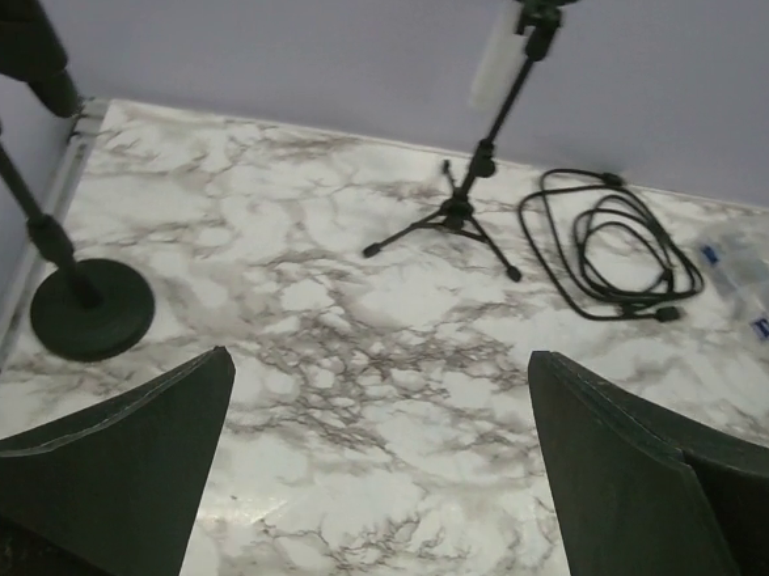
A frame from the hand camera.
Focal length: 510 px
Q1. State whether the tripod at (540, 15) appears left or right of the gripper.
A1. To bring the tool in line with the tripod at (540, 15), nudge it right.

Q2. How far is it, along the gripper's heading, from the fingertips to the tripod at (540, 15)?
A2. The forward offset of the tripod at (540, 15) from the gripper's fingertips along the gripper's axis is 35.3 cm.

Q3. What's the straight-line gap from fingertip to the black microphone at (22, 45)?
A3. From the fingertips, the distance to the black microphone at (22, 45) comes to 28.1 cm.

